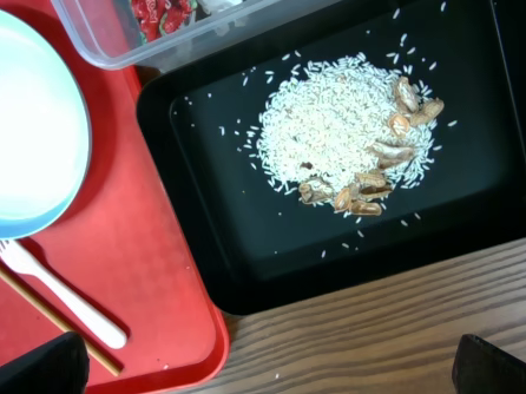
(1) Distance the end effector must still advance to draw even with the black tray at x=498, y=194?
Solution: 19.9 cm
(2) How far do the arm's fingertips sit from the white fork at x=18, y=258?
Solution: 33.3 cm
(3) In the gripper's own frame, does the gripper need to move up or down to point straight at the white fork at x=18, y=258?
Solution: down
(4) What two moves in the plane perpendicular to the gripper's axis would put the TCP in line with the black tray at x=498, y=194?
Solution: 17.3 cm right, 3.7 cm down
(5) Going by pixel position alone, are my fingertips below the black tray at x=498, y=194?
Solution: yes
